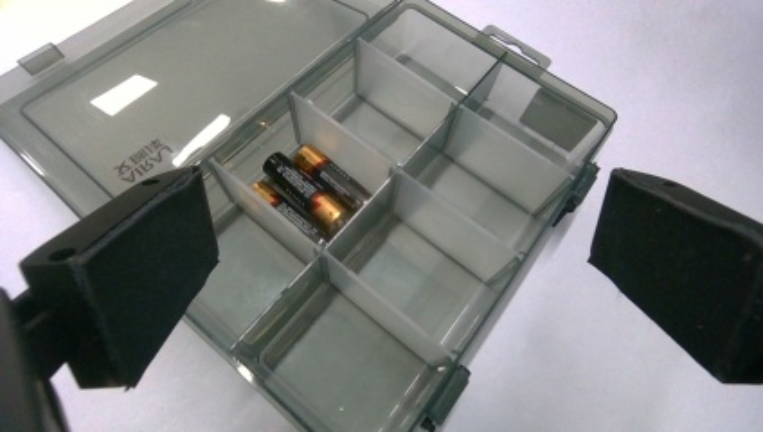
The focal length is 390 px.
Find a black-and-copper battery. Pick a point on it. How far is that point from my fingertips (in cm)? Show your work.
Where the fingertips would meet: at (398, 199), depth ≈ 10.8 cm
Black-and-copper battery: at (306, 193), depth ≈ 19.1 cm
Forward = object depth - fingertip depth = 19.1 - 10.8 = 8.3 cm
Right of the fingertips ≈ -4.1 cm
Down from the fingertips ≈ -0.6 cm
Total distance = √(forward² + right² + down²) = √(8.3² + (-4.1)² + (-0.6)²) = 9.3 cm
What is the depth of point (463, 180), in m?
0.216
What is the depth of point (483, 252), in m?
0.172
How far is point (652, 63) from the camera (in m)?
0.271
